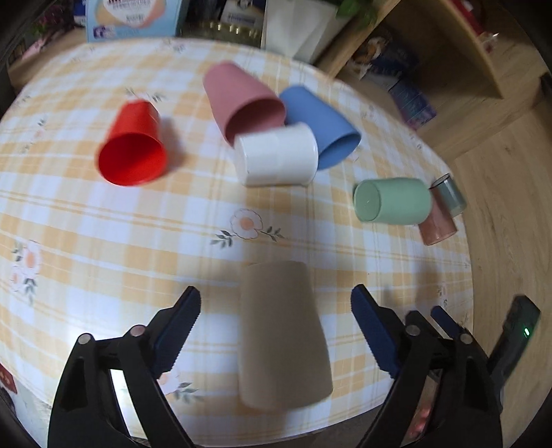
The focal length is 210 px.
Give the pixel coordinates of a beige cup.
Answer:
(281,331)

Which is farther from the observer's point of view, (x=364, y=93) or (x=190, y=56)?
(x=364, y=93)

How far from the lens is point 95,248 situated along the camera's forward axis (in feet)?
0.448

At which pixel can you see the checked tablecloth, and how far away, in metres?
(104, 224), 0.146 metres

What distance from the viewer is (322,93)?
0.330m

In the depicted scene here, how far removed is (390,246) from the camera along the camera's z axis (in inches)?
10.78

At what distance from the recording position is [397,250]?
0.279 m

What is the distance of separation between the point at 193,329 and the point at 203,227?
9.0cm

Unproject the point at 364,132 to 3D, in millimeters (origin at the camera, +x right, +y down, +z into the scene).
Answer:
(168, -180, 344)

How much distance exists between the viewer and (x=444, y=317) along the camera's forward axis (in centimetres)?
19.3

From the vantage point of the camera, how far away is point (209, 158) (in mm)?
206

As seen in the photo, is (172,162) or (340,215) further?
(340,215)

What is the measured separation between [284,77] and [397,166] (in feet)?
0.896

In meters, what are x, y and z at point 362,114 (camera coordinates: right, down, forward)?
(0.182, -0.238, 0.368)

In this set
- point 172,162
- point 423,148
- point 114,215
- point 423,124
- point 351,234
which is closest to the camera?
point 114,215

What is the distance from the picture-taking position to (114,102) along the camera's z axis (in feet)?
0.583

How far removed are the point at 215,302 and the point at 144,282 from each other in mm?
64

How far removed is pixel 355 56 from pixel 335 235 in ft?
1.877

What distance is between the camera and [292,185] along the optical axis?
0.773 ft
